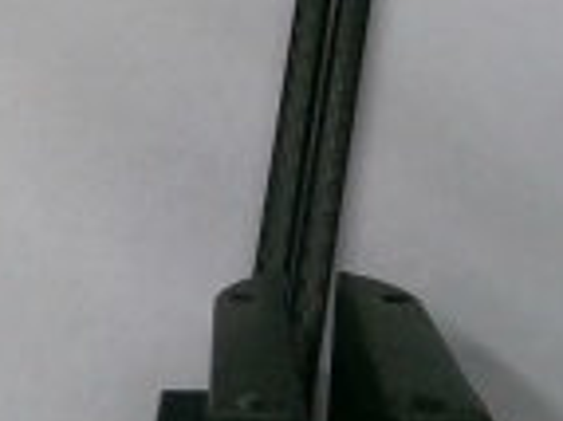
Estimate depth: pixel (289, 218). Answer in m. Approximately 0.120 metres
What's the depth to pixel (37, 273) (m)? Approximately 0.121 metres
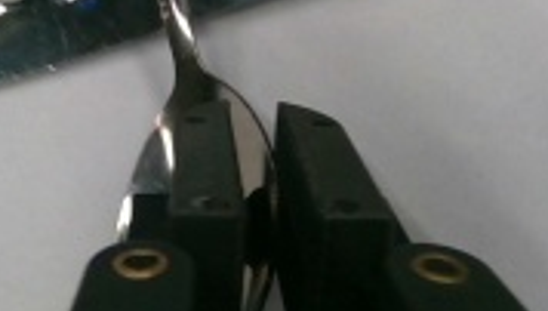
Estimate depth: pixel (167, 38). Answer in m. Approximately 0.131 metres
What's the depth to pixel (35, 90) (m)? Approximately 0.127 metres
